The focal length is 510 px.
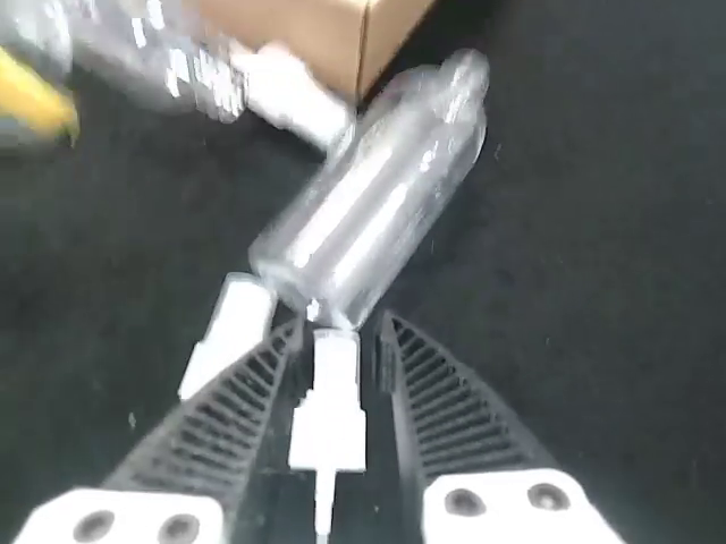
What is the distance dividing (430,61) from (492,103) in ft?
0.104

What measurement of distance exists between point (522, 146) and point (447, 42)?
0.189ft

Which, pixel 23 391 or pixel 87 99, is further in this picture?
pixel 87 99

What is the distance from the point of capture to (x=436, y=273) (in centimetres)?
18.5

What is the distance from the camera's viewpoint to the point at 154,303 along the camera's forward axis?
6.96 inches

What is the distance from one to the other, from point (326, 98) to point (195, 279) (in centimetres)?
8.9

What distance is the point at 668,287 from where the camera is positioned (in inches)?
7.35

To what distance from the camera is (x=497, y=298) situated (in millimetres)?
182

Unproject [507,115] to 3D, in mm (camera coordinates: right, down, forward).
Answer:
(61, -61, 209)

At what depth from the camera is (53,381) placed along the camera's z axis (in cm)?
16.7

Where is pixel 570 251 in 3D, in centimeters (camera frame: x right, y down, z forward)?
(7.9, -0.5, 19.0)

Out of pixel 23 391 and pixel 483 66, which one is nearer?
pixel 23 391

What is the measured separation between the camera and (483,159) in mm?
202

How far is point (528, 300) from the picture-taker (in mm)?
183

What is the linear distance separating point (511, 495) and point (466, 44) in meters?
0.194

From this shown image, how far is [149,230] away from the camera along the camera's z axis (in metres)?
0.185

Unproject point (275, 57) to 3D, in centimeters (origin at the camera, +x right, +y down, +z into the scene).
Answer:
(-3.4, -8.6, 21.4)

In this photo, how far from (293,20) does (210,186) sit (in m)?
0.073

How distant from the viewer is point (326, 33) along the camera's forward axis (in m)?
0.197

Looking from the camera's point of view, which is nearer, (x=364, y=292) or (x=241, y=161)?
(x=364, y=292)

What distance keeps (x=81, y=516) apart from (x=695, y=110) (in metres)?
0.249
